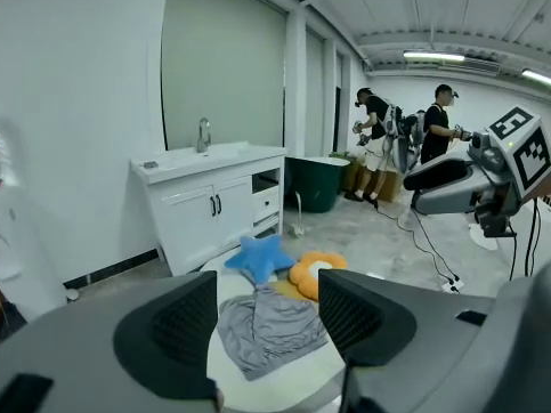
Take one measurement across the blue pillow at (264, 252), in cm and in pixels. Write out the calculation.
Physical size ≈ 24.9 cm
Edge pixels: (240, 269), (280, 242)
Apparent size = √((280 − 240)² + (269 − 242)²) = 48 px
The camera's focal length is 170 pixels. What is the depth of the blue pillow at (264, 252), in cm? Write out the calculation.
Depth = focal length × physical size ÷ apparent size = 170 × 24.9 ÷ 48 = 88.2 cm
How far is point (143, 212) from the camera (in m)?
1.053
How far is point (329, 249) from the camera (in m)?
1.264
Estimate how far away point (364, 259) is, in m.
1.137
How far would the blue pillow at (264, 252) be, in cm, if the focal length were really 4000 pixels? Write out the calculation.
Depth = focal length × physical size ÷ apparent size = 4000 × 24.9 ÷ 48 = 2075.0 cm
